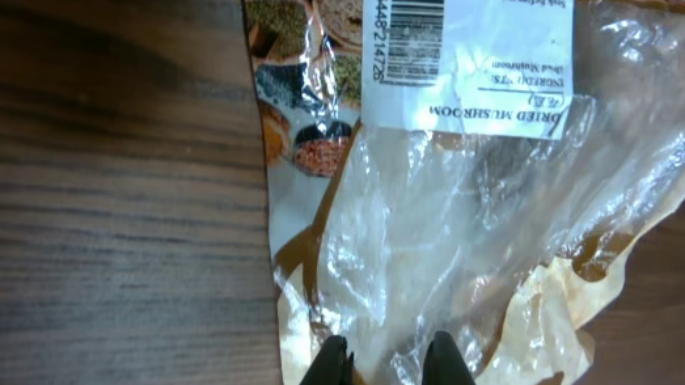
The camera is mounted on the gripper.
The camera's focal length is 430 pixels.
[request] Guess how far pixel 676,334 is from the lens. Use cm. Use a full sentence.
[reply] From the viewpoint of this photo, pixel 676,334 is 25 cm away.
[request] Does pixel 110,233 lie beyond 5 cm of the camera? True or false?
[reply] true
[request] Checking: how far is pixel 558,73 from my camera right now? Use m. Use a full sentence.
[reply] From the viewpoint of this photo, pixel 558,73 is 0.10 m away.
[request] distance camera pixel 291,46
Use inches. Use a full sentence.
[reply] The z-distance from the camera to pixel 291,46 is 4 in.
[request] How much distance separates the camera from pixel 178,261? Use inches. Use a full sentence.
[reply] Pixel 178,261 sits 5 in from the camera.
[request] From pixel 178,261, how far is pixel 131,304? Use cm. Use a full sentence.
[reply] The straight-line distance between pixel 178,261 and pixel 131,304 is 2 cm.
